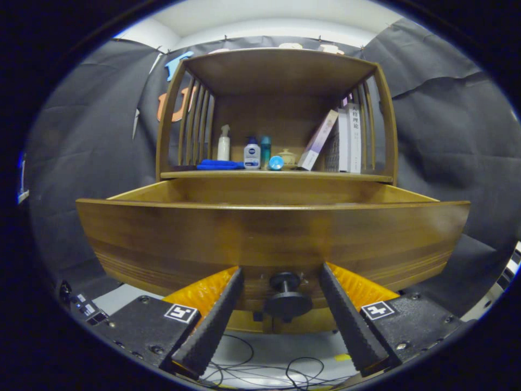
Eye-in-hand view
Query: How far is the countertop seen at <275, 174> from where the picture was taken?
Result: 0.343 metres.
Query: depth of pixel <326, 128>
Result: 0.477 metres.
Query: Pixel <298, 301> and the cabinet seen at <275, 108>: which one is nearer to the camera?
Result: Pixel <298, 301>.
Query: Estimate depth: pixel <357, 85>.
Result: 0.408 metres.
Query: I need to know: is pixel <349, 162> nearer the camera than pixel <233, 243> is? (Y/N)
Result: N.
